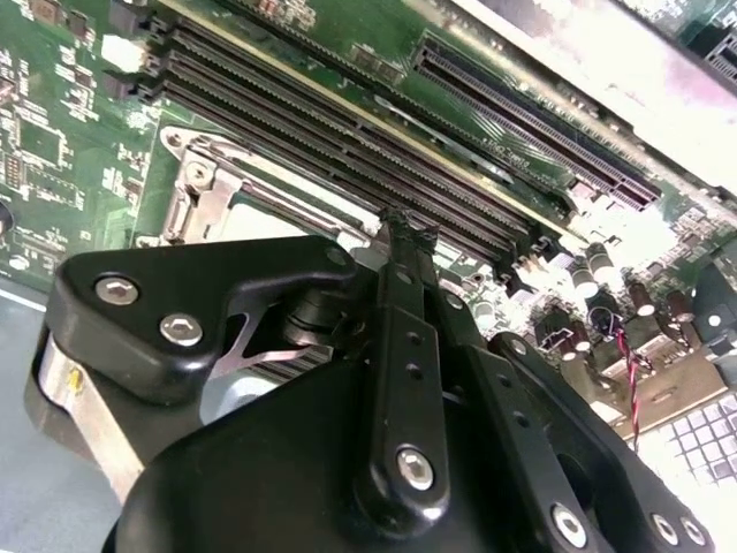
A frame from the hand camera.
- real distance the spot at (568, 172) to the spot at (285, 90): 0.096 meters.
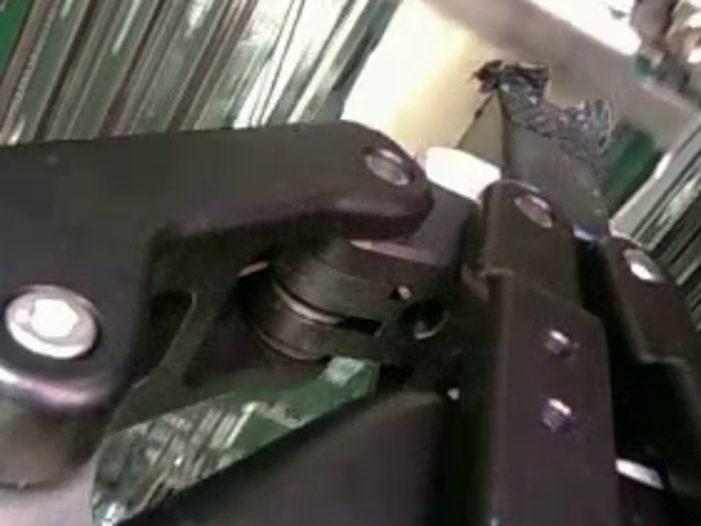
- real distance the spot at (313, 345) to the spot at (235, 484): 0.040 meters.
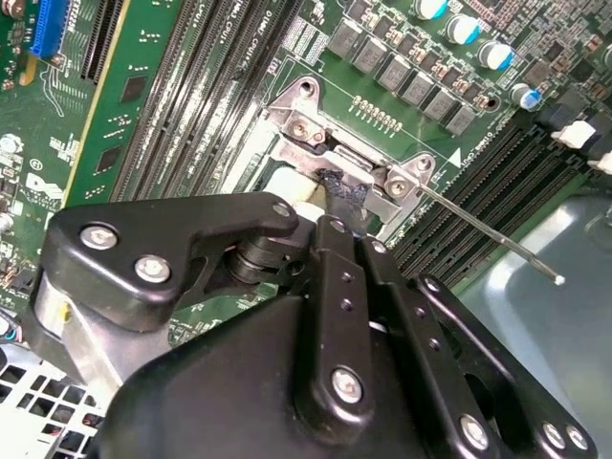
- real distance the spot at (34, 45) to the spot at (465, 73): 0.148 meters.
